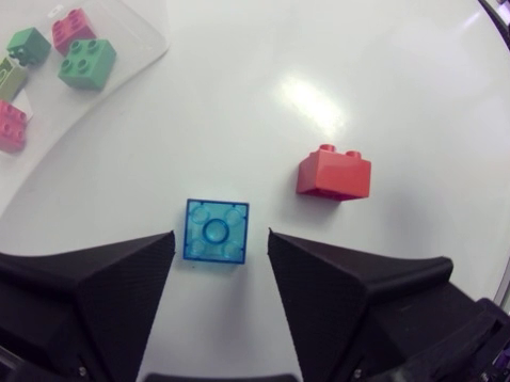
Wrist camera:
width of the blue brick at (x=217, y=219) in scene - 3.0 cm.
